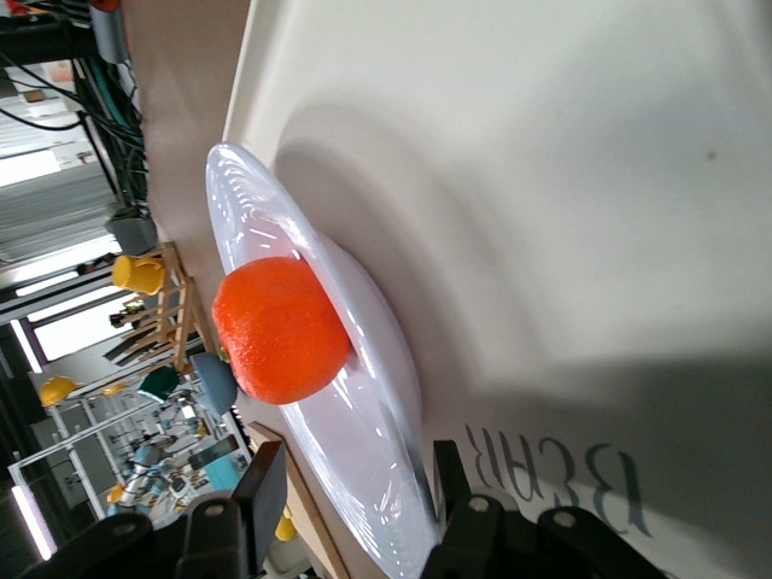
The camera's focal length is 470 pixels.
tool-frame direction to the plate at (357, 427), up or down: down
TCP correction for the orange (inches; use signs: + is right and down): -1.5, -1.4
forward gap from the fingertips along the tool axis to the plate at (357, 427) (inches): 4.2
